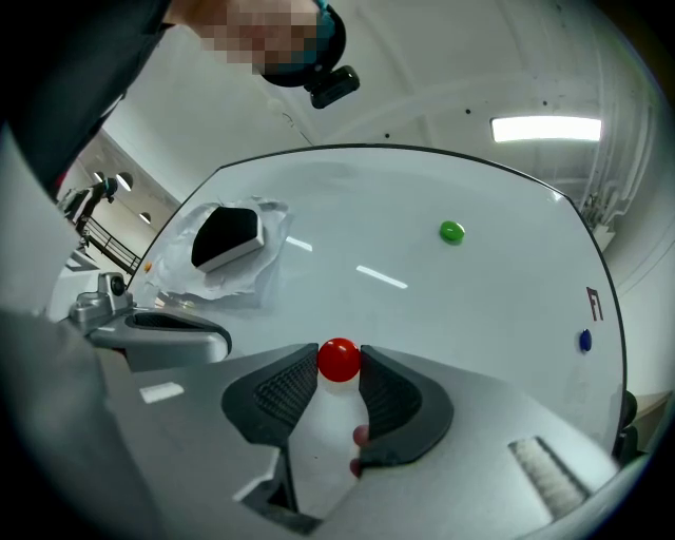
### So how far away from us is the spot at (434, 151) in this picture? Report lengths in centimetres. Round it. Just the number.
29

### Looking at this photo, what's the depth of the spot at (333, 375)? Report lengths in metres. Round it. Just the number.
0.10

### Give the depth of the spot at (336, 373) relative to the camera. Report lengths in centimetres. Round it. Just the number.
10

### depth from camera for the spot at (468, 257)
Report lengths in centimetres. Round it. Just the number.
15

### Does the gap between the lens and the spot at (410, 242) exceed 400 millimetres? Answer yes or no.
no

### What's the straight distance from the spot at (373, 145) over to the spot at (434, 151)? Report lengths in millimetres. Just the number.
144

